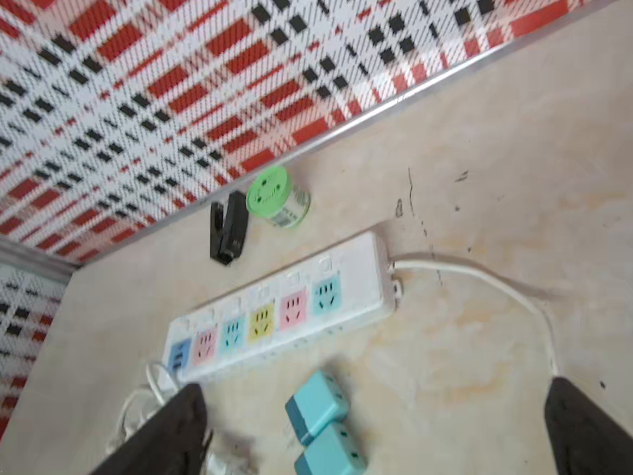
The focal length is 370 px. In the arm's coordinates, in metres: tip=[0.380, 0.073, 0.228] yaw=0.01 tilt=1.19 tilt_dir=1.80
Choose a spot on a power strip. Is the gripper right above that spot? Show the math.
Power strip: pixel (329, 294)
Where the gripper would land: (523, 462)
Error right in the image ≈ -0.149 m
Error up in the image ≈ 0.135 m
Image right, in the arm's axes = (cos(yaw), sin(yaw)) = (cos(0.01), sin(0.01)) = (1.000, 0.010)
Image up, in the arm's axes = (-sin(yaw), cos(yaw)) = (-0.010, 1.000)
Move = error right × image right + error up × image up = -0.149 × (1.000, 0.010) + 0.135 × (-0.010, 1.000) = (-0.150, 0.134) m
New position = tip + move = (0.380, 0.073) + (-0.150, 0.134) = (0.230, 0.207) m
Length of the move = √((-0.150)² + 0.134²) = 0.201 m
Lined up (within 0.02 m)? 0.201 ≥ 0.02, so no
